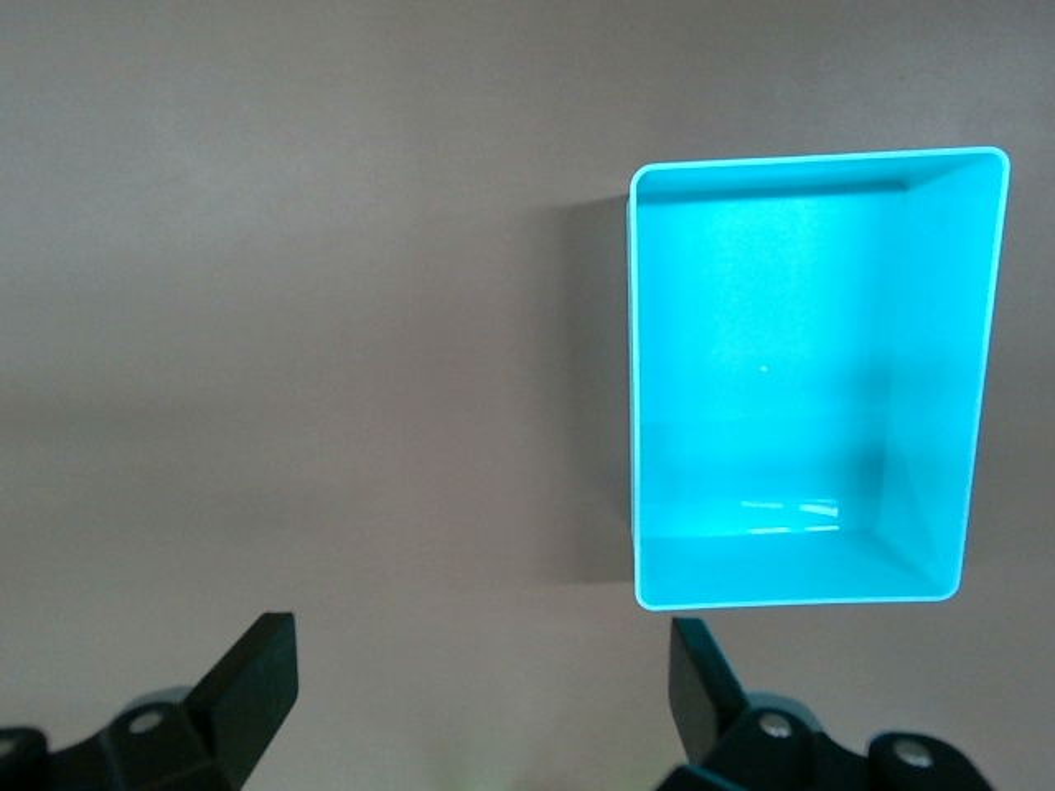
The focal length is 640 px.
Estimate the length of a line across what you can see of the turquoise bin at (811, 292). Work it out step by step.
Actual span ≈ 32.0 cm
Opposite edges: (818, 156), (824, 602)
Apparent span = √((824 − 818)² + (602 − 156)²) = 446 px
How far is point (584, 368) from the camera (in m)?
0.542
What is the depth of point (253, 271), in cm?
53.1
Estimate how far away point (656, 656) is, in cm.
60.3
